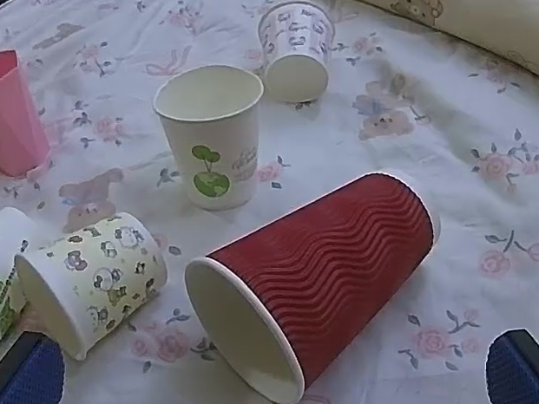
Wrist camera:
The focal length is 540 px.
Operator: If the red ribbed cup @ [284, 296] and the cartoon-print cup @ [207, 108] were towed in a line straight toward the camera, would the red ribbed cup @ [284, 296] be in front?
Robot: Yes.
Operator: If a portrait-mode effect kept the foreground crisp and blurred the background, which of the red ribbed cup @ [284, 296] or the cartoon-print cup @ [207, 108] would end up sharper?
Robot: The red ribbed cup.
